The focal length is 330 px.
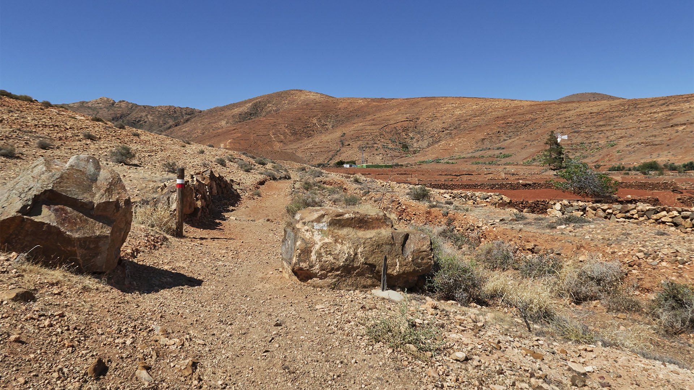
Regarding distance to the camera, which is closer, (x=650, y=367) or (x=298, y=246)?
(x=650, y=367)

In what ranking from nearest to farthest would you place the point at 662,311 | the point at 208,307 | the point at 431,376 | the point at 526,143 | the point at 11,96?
the point at 431,376, the point at 208,307, the point at 662,311, the point at 11,96, the point at 526,143

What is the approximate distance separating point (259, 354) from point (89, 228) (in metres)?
2.71

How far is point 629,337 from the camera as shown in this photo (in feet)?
15.3

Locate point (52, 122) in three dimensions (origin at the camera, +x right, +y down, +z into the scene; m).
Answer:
(-15.19, -3.76, 17.22)

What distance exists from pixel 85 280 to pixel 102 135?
1768 cm

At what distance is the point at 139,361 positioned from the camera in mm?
2965

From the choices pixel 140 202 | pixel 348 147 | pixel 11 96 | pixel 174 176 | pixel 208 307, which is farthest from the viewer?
pixel 348 147

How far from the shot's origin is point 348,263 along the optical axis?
525cm

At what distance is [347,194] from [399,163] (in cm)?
3237

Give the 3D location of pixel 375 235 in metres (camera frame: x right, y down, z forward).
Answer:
(0.45, 0.66, 5.40)

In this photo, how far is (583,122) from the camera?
156ft

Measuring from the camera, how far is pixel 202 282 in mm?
5406

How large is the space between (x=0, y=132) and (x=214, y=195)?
944cm

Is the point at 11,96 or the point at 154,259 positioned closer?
the point at 154,259

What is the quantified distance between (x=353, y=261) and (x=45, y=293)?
368 centimetres

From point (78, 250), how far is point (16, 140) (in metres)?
13.8

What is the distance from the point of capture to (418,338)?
12.3ft

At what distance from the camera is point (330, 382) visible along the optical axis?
3.11 metres

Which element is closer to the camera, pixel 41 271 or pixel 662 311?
pixel 41 271

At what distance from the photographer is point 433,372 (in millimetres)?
3268

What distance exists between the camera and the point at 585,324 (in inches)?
196

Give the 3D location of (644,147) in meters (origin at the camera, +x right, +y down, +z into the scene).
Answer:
(30.44, -4.90, 34.09)
